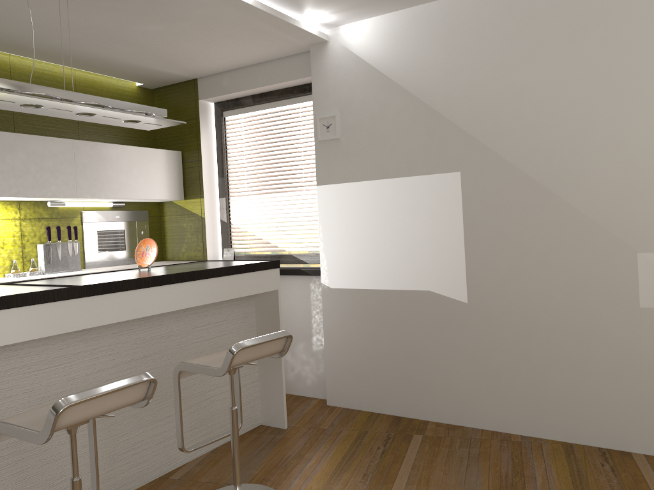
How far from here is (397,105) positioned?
3.80m

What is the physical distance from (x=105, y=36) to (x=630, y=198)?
3.38 m

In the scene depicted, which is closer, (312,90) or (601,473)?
(601,473)

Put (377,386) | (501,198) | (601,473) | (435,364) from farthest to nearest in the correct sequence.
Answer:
(377,386), (435,364), (501,198), (601,473)

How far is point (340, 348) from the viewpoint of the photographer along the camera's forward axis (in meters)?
4.16

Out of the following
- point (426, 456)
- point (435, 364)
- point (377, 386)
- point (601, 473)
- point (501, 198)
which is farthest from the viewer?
point (377, 386)

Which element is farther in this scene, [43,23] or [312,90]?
[312,90]

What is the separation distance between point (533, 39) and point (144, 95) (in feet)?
11.1

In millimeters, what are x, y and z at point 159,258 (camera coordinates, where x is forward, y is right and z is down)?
(5229, -1542, 127)

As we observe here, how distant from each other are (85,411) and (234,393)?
97 cm

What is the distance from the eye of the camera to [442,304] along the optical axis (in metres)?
3.72

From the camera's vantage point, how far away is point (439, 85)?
364 cm

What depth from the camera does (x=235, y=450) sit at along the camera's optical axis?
9.00 ft

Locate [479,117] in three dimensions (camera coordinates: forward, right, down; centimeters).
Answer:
(352, 95, -79)

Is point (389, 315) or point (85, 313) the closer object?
point (85, 313)

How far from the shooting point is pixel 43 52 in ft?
13.2

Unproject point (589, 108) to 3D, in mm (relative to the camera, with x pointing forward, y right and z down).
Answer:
(3187, 1479, -767)

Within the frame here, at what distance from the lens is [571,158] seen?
3250 millimetres

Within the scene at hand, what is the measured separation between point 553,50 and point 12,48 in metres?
3.54

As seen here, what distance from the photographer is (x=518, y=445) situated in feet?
11.0

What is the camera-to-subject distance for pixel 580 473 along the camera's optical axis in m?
2.94

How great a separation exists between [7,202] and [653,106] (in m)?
4.18

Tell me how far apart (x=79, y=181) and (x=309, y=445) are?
8.26 ft
